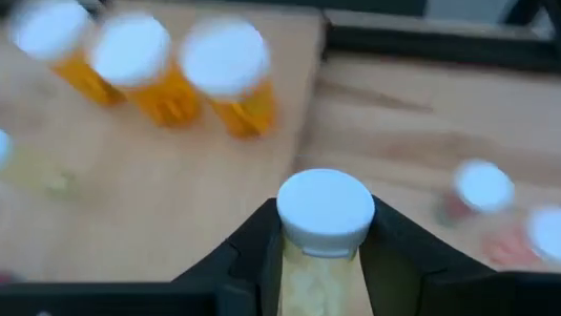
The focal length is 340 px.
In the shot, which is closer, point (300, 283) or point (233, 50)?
point (300, 283)

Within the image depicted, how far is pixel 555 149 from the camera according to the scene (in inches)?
9.98

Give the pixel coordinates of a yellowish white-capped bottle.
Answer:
[326,210]

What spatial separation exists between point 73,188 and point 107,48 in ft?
0.36

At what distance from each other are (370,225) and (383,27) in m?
0.25

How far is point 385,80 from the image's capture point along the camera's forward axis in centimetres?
28.6

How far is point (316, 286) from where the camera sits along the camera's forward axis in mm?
100

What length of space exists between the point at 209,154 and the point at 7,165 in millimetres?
116

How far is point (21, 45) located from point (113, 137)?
81 millimetres

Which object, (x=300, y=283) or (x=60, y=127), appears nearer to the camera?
(x=300, y=283)

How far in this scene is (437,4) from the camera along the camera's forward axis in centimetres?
31.8

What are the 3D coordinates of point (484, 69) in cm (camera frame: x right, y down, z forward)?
(17.1, -7.4, 27.9)

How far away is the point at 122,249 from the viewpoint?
223 mm

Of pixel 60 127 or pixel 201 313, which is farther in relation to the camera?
pixel 60 127

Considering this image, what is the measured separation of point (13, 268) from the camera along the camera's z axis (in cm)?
22.9

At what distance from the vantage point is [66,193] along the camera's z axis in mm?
244

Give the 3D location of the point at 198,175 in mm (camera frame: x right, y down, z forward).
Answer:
(-57, 12, 237)

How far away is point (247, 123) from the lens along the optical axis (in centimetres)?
21.9
